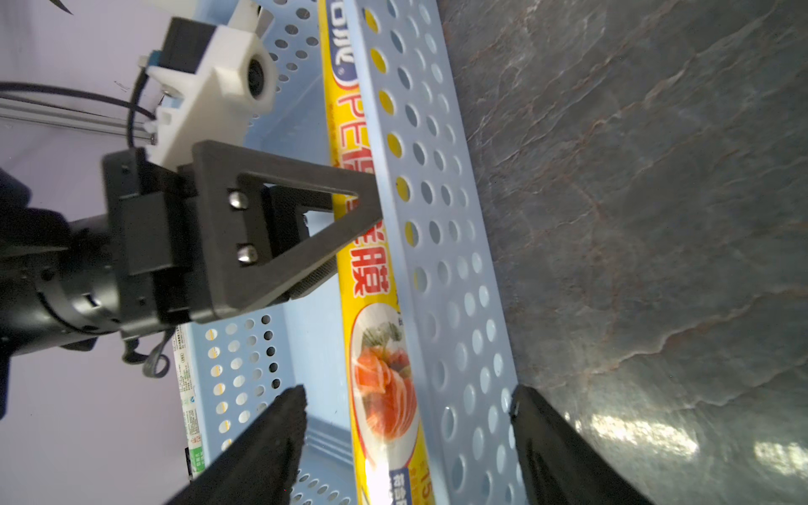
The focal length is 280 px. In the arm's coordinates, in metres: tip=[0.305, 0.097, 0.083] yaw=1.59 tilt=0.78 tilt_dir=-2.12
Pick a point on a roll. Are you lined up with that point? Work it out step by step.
Roll: pixel (380, 349)
Going straight down, the gripper lands at: (493, 340)
Offset right in the picture ~ -0.020 m
Offset up in the picture ~ 0.010 m (measured parallel to the ground, though from here the point appears below the landing spot)
Picture right, in the arm's axes = (cos(yaw), sin(yaw)) = (cos(1.59), sin(1.59)) = (-0.019, 1.000)
Picture up, in the arm's axes = (-sin(yaw), cos(yaw)) = (-1.000, -0.019)
Move = offset right * picture right + offset up * picture up = -0.020 * (-0.019, 1.000) + 0.010 * (-1.000, -0.019) = (-0.010, -0.020) m
Goal = tip + move = (0.305, 0.097) + (-0.010, -0.020) = (0.295, 0.077) m
Length of the move = sqrt((-0.010)**2 + (-0.020)**2) = 0.022 m
Lined up (within 0.02 m)? 0.022 >= 0.02, so no
